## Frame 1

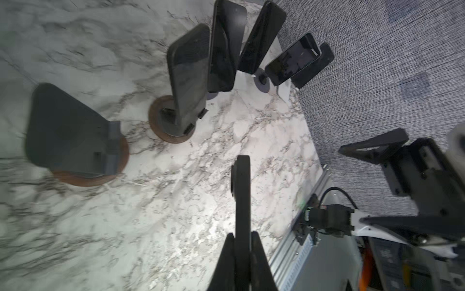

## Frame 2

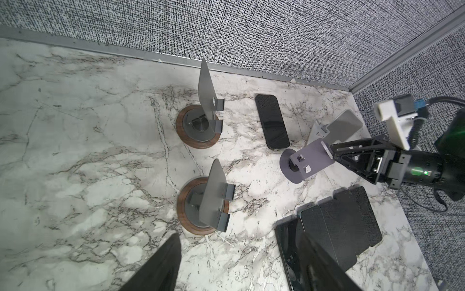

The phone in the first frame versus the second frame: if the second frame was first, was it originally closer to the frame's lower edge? yes
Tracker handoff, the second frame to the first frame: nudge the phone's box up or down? up
